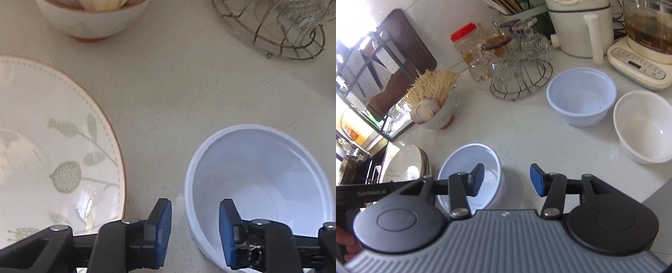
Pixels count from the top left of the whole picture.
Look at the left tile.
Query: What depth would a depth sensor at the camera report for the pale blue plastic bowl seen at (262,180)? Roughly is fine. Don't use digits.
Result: Twenty-five centimetres
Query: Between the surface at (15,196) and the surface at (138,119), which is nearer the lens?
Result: The surface at (15,196)
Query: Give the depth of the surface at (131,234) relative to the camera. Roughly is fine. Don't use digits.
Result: Ten centimetres
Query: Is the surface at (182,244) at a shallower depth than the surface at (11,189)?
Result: No
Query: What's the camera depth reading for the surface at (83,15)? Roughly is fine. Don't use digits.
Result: Twenty-four centimetres
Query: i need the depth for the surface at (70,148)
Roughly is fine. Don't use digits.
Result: Twenty-two centimetres
